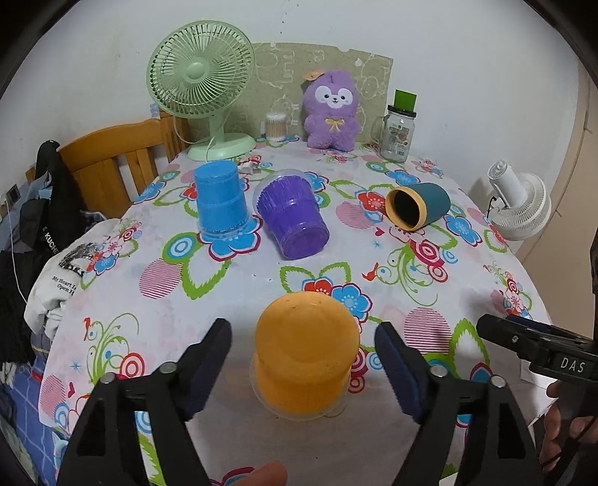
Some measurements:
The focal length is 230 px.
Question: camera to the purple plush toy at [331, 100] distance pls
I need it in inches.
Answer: I'd estimate 17.4 in.

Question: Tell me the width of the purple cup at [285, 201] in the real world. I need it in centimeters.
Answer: About 5.8 cm.

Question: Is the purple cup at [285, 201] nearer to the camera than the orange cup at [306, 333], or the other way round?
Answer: The nearer one is the orange cup.

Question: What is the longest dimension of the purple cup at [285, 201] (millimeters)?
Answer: 99 mm or so.

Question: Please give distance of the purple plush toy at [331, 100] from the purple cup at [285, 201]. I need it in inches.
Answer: Just about 15.4 in.

